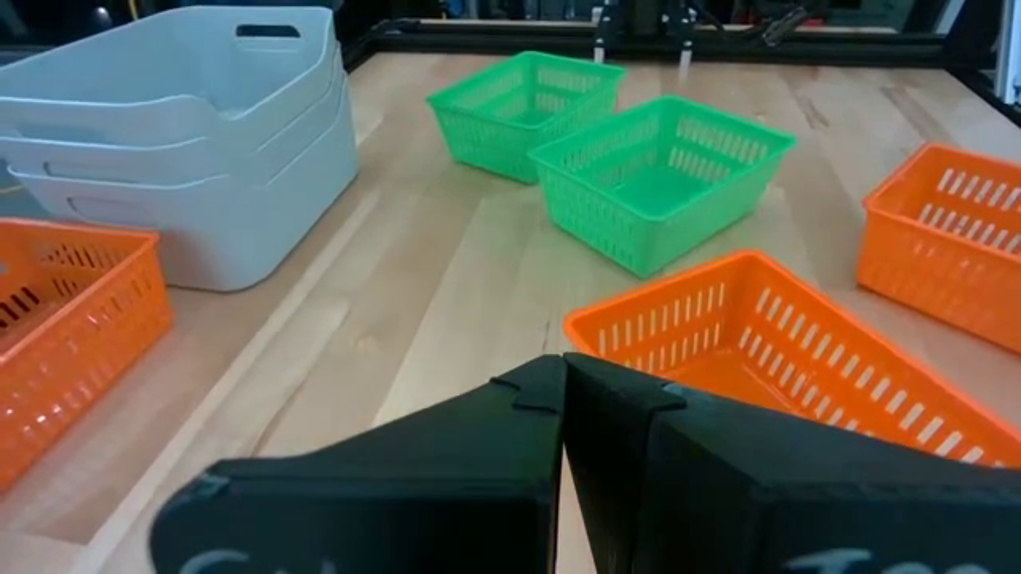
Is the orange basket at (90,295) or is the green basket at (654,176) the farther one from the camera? the green basket
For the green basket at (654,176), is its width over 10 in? nope
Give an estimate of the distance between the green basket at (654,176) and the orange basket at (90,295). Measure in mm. 401 mm
